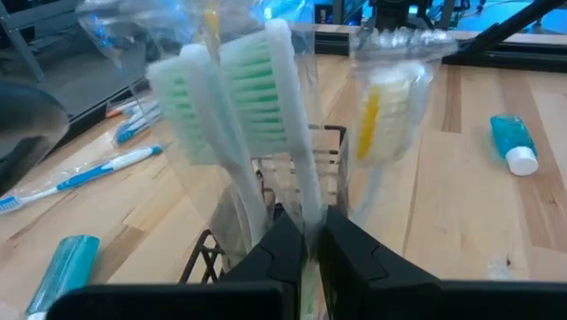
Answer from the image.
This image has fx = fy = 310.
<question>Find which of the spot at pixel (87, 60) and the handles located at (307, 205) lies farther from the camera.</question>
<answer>the spot at pixel (87, 60)</answer>
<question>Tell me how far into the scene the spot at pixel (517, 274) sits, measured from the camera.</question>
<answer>23.1 centimetres</answer>
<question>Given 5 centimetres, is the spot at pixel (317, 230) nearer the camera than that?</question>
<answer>no</answer>
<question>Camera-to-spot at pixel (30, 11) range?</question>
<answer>275.1 centimetres</answer>
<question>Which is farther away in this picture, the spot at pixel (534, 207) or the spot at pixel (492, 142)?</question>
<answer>the spot at pixel (492, 142)</answer>
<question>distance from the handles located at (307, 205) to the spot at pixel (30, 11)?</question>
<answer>374.9 centimetres</answer>
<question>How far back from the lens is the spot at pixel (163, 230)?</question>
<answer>29.0 centimetres</answer>
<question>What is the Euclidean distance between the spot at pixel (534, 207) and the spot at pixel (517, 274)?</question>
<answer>8.4 centimetres</answer>
